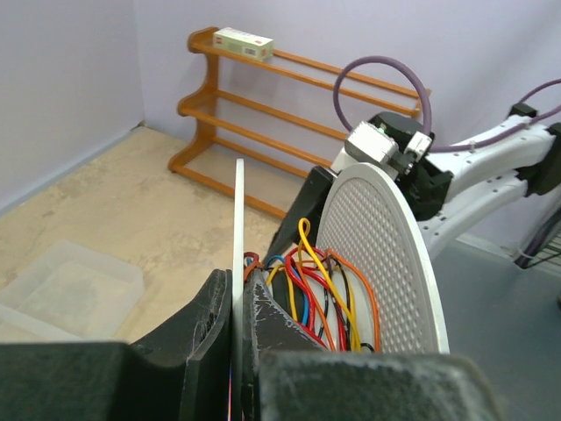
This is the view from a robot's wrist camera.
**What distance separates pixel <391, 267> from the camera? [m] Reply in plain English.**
Somewhere near 0.155m.

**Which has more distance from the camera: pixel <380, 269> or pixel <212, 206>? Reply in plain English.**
Probably pixel <212, 206>.

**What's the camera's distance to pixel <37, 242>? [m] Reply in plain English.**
Depth: 0.697m.

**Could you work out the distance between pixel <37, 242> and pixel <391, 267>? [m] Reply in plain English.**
Approximately 0.749m.

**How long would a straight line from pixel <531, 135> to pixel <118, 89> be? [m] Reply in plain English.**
About 0.910m apart.

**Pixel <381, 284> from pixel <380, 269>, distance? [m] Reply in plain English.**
~0.006m

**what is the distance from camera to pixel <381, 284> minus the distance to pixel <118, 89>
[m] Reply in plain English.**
My estimate is -0.805m.

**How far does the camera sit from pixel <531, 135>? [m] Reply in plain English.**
It's about 0.519m away.

